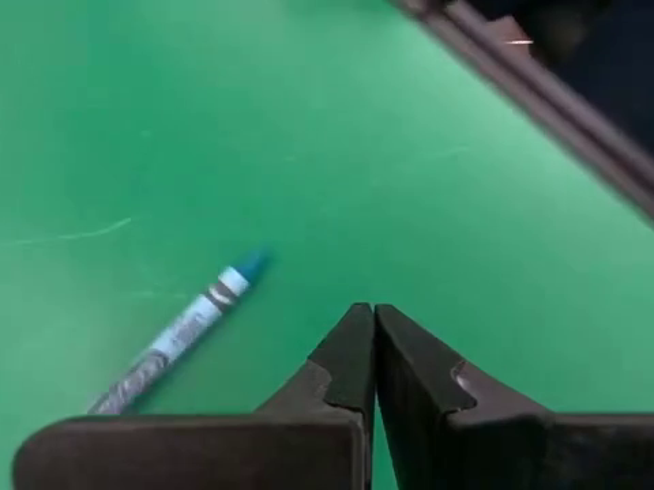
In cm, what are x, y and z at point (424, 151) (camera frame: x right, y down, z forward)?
(3.4, -3.2, 15.3)

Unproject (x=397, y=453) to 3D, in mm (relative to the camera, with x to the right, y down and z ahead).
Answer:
(13, 39, 82)

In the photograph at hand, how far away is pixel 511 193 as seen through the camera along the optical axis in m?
0.148

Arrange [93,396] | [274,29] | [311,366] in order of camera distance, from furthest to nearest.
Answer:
[274,29]
[93,396]
[311,366]

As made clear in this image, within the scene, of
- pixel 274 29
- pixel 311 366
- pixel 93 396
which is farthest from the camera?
pixel 274 29

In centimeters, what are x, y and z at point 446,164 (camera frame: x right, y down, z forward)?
(4.1, -2.8, 15.2)

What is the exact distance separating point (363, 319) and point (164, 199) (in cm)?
8.6

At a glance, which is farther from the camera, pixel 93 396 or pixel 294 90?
pixel 294 90

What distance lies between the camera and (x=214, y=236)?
0.141 meters

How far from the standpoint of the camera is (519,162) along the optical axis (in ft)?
0.500

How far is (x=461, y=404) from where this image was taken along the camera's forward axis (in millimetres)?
60

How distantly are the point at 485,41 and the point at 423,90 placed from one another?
0.134 ft

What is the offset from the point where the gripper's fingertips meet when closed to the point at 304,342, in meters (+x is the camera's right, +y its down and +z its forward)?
(-0.018, 0.009, 0.023)

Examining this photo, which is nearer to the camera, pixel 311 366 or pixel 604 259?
pixel 311 366

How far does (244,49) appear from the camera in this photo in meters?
0.174

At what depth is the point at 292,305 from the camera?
5.29 inches

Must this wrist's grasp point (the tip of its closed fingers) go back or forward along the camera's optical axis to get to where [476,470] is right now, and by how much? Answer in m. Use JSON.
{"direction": "back", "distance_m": 0.062}

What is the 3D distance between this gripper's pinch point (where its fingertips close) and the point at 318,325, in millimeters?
28

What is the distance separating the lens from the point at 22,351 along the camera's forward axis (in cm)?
12.7

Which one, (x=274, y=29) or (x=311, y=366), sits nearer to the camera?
(x=311, y=366)

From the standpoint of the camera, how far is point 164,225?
14.3 centimetres

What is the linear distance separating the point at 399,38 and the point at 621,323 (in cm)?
13.0

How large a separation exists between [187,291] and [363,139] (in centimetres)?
7.8

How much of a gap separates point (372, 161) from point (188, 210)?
2.50 inches

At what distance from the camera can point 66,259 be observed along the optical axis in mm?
139

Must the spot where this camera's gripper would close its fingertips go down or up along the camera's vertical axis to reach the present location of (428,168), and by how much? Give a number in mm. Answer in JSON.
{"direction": "up", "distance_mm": 46}

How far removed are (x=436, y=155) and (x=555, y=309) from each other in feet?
0.207
